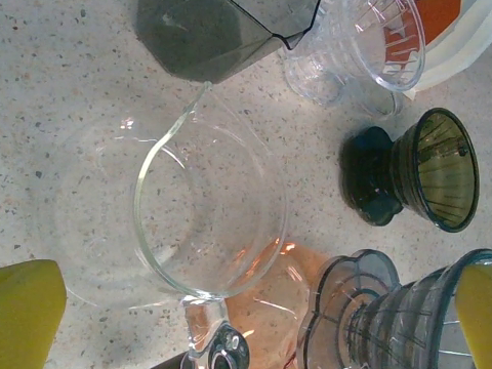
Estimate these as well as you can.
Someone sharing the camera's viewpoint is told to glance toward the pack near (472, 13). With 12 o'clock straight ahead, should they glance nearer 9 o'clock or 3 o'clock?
3 o'clock
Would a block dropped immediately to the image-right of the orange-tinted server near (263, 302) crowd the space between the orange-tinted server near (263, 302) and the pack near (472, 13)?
yes
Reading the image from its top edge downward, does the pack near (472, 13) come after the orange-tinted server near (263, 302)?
no
